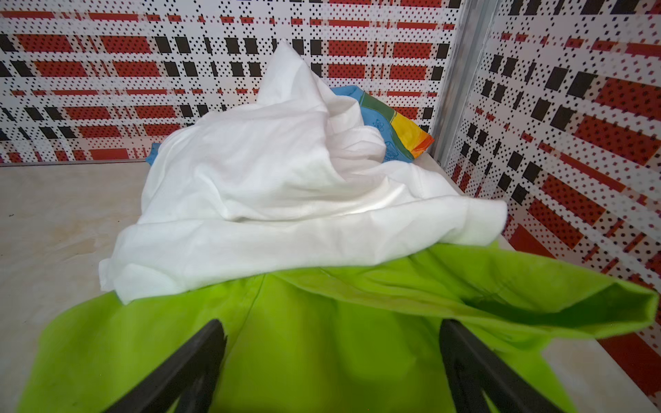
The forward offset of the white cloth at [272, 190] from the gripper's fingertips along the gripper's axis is 6 cm.
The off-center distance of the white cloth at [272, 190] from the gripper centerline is 3 cm to the left.
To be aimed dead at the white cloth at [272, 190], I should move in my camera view up.
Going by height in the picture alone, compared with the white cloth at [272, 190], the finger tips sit lower.
